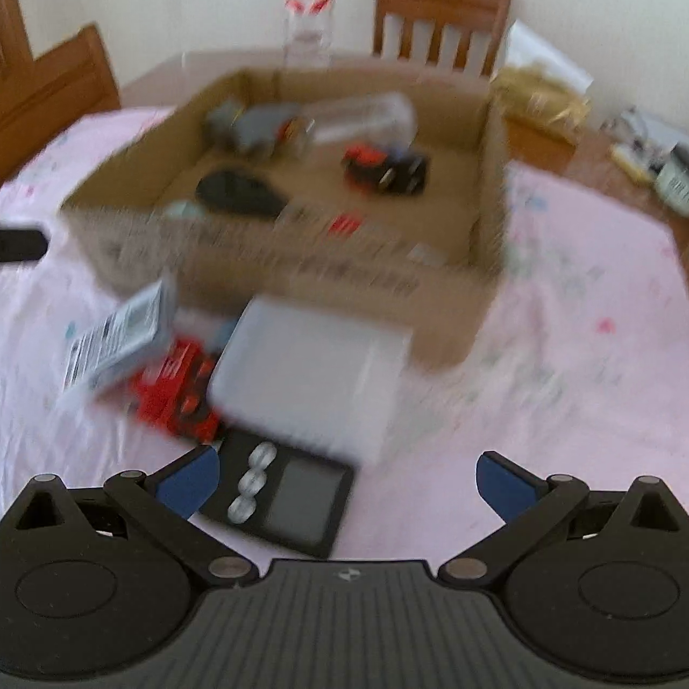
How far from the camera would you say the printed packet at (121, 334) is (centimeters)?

19.3 cm

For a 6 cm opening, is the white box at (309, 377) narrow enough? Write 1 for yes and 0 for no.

0

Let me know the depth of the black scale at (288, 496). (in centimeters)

17.9 cm

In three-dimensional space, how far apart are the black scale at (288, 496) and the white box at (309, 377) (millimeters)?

57 mm

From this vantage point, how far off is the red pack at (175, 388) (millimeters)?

182 mm

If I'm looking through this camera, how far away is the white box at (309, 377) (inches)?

6.9 in

